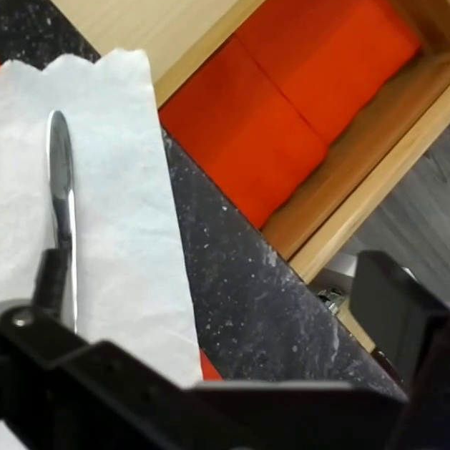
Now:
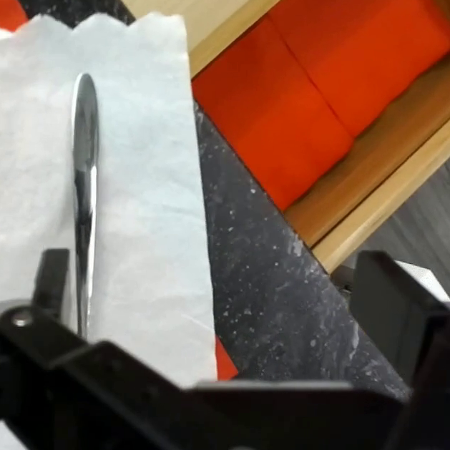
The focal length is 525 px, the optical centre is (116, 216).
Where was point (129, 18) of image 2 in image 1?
[95, 55]
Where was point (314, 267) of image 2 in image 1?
[289, 276]
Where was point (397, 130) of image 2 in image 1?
[368, 135]
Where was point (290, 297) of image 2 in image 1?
[269, 307]
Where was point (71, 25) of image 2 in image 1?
[40, 67]
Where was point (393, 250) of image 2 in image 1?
[390, 247]
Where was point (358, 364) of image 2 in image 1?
[340, 365]
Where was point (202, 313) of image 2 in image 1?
[184, 328]
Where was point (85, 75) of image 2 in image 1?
[56, 112]
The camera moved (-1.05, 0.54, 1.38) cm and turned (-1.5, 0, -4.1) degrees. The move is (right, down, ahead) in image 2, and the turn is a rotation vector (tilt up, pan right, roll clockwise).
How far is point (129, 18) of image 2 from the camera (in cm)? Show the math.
Same point in image 1: (95, 55)
Lens distortion: small
Corrected for the turn = (95, 55) rotated by (1.5, 0, 4.1) degrees = (107, 39)
Shift in x = 107 - 129 = -22 px
Pixels from centre = 107 - 116 = -9 px
Depth = (focal length · move right - pixels from centre · move ahead) / shift = (525 · (-1.05) - (-9) · 1.38) / (-22) = (-551.25 - (-12.42)) / (-22) = -538.83 / (-22) = 24.5 cm
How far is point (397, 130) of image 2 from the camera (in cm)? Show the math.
Same point in image 1: (368, 135)
Lens distortion: small
Corrected for the turn = (368, 135) rotated by (1.5, 0, 4.1) degrees = (375, 139)
Shift in x = 375 - 397 = -22 px
Pixels from centre = 375 - 116 = 259 px
Depth = (focal length · move right - pixels from centre · move ahead) / shift = (525 · (-1.05) - 259 · 1.38) / (-22) = (-551.25 - 357.42) / (-22) = -908.67 / (-22) = 41.3 cm
